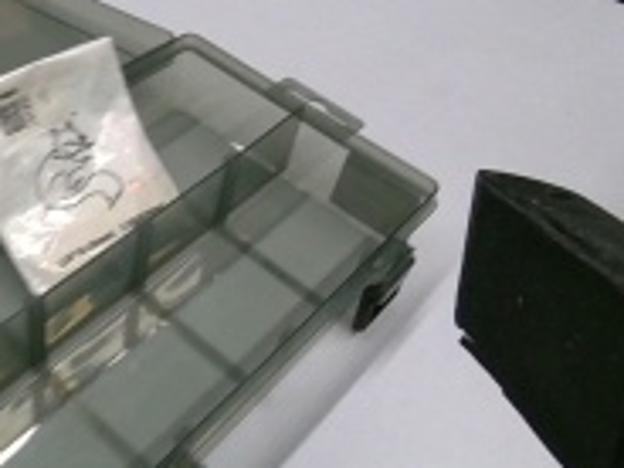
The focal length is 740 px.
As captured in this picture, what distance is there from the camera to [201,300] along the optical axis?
279 millimetres

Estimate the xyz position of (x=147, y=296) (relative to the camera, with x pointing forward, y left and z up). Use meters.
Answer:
(0.273, 0.062, -0.024)

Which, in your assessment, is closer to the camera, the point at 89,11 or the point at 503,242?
the point at 503,242

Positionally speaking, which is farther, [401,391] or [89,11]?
[89,11]

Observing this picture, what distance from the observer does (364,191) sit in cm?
31.3

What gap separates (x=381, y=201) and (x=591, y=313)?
0.227 m

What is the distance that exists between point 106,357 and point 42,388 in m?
0.025

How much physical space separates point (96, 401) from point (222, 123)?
0.492 feet

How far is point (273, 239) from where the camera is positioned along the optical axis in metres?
0.309

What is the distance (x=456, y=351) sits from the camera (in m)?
0.297

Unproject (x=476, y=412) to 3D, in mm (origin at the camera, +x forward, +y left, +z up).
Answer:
(281, -57, -64)

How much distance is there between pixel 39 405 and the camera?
23.3 centimetres

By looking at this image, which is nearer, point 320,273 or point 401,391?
point 401,391

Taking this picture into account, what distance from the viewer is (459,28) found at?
0.459 m

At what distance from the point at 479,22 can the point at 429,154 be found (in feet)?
0.460

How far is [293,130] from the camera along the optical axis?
310 millimetres

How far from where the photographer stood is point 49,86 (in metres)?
0.266
